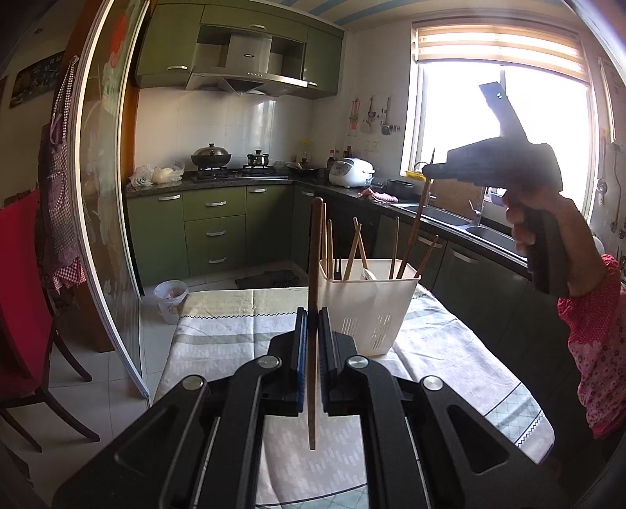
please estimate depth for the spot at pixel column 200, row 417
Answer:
About 5.4 centimeters.
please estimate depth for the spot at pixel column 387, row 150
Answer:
About 168.8 centimeters.
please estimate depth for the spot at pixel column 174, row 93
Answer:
About 142.7 centimeters.
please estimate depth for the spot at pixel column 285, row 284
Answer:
About 188.2 centimeters.
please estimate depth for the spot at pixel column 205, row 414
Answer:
About 5.7 centimeters.
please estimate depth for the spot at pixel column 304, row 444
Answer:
About 22.8 centimeters.
